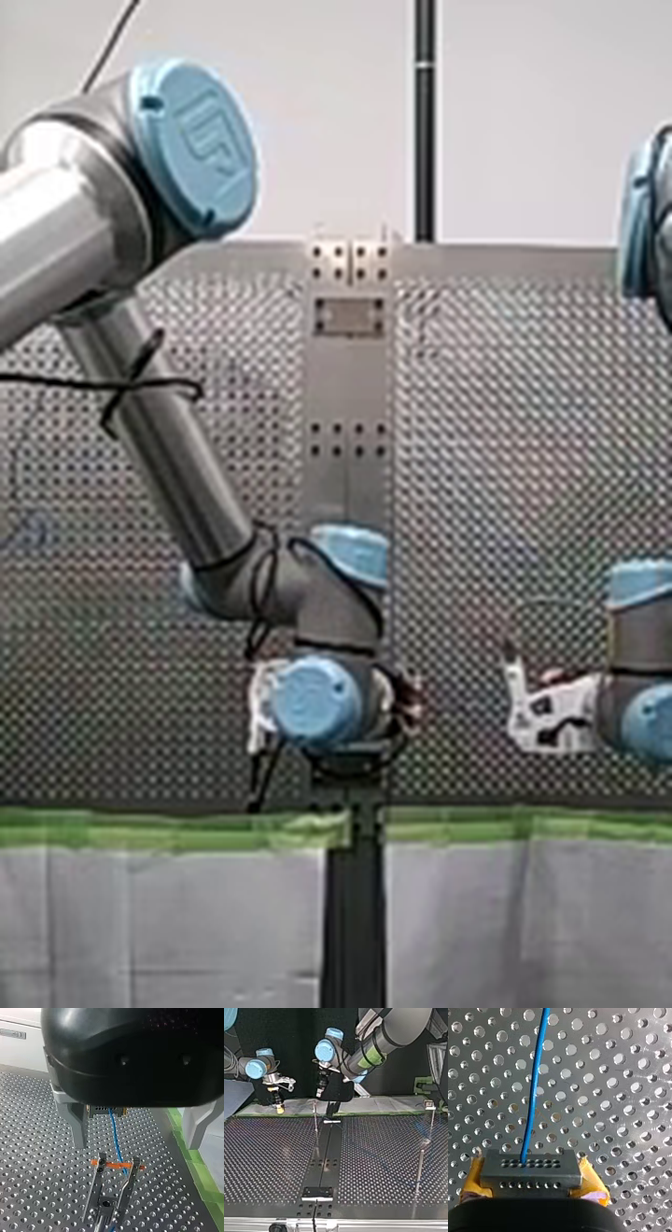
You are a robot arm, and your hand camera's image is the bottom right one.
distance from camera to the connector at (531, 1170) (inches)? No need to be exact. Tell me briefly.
From where the picture was taken, the connector at (531, 1170) is about 5 in away.

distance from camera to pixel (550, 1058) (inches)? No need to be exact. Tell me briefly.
From where the picture was taken, pixel (550, 1058) is about 10 in away.

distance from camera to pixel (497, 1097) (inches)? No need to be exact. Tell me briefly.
From where the picture was taken, pixel (497, 1097) is about 10 in away.

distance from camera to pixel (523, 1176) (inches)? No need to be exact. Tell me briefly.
From where the picture was taken, pixel (523, 1176) is about 4 in away.

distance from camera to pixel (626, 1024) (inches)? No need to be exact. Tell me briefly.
From where the picture was taken, pixel (626, 1024) is about 9 in away.

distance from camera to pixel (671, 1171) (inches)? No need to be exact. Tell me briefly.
From where the picture was taken, pixel (671, 1171) is about 11 in away.

